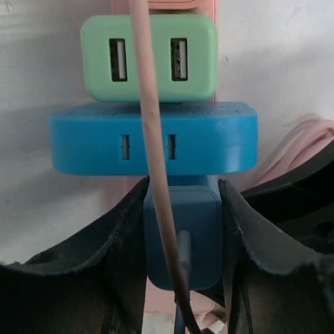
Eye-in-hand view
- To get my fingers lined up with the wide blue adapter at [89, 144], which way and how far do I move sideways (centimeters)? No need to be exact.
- Measured sideways from the fingers, the position of the wide blue adapter at [89, 144] is 3 centimeters left.
